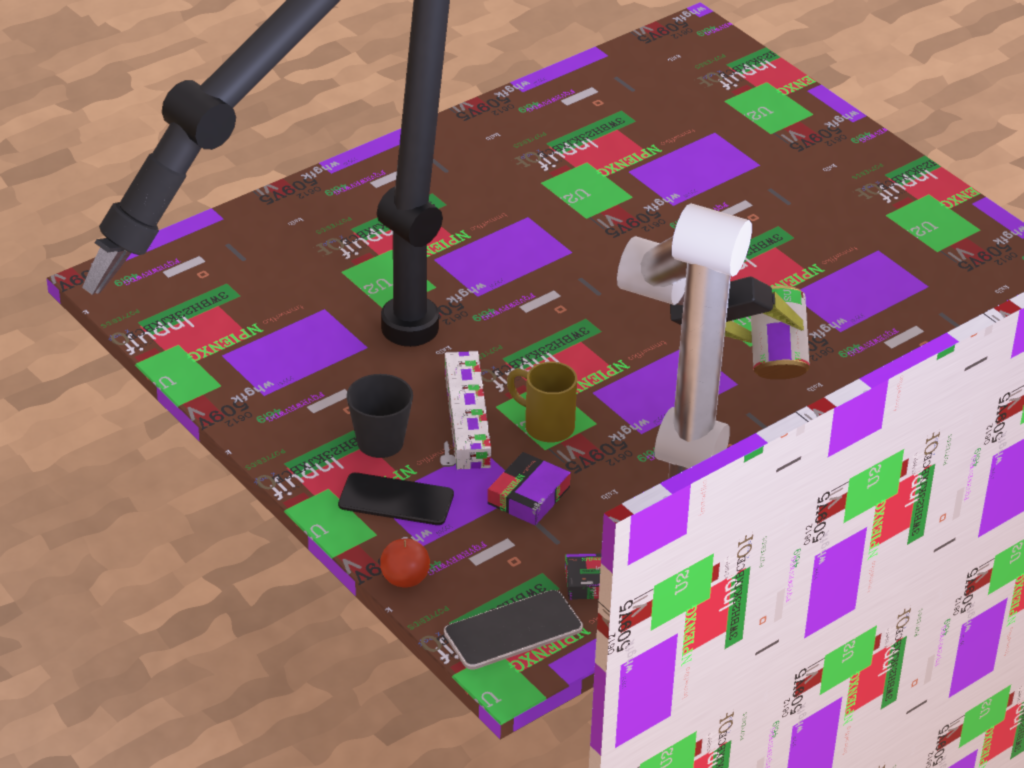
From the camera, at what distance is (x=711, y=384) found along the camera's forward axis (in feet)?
10.927

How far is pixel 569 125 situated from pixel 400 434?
2.612ft

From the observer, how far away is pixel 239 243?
3.983m

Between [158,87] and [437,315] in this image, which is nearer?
[437,315]

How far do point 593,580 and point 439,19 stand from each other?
74.1cm

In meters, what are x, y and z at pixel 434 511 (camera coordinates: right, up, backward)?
(-0.100, -0.165, -3.552)

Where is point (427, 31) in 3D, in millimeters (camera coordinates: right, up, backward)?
(-108, 451, -3520)

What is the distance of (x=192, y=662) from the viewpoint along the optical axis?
175.30 inches

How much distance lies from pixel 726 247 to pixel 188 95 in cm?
66.6

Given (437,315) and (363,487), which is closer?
(363,487)

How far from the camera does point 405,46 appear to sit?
5.818 metres

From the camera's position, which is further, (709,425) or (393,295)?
(393,295)

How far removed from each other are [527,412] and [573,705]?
87.9cm

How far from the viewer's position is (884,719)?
3.473 metres

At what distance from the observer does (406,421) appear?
11.865 feet

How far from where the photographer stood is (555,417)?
3.642 m

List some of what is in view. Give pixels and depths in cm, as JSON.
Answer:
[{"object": "cup", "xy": [380, 413], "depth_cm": 367.0}, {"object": "mug", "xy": [547, 400], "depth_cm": 362.3}]

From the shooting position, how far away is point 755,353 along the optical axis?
3648mm
